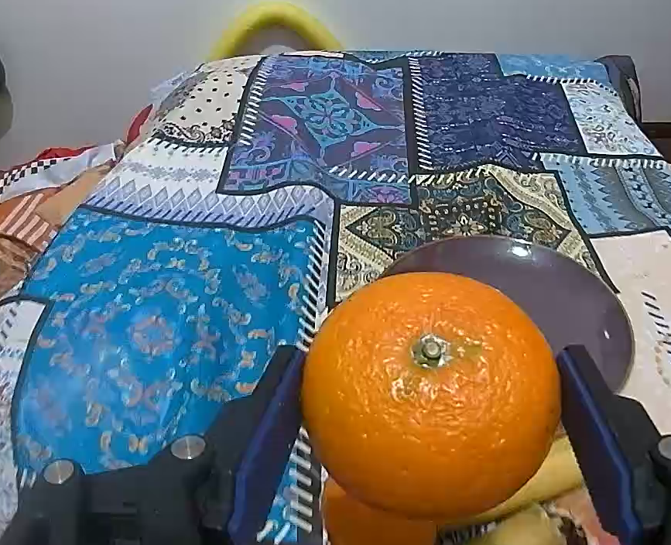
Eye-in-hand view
Q: Can you tell me which is farther away, the patchwork bedspread at (161,336) or the large orange at (433,392)?
A: The patchwork bedspread
Q: closer one? point (87,68) / point (102,294)
A: Point (102,294)
Q: distance camera point (183,4)
(Unit: millimetres)
A: ~1122 millimeters
Q: Which of these is closer to the viewer: point (43,132) or point (171,437)?
A: Point (171,437)
Q: what depth is point (299,47) at
(Unit: millimetres)
A: ~1245 millimeters
Q: I need the actual distance from the patchwork bedspread at (161,336) to point (43,132), not the on-screen one. (Unit: millimetres)
A: ~1396 millimeters
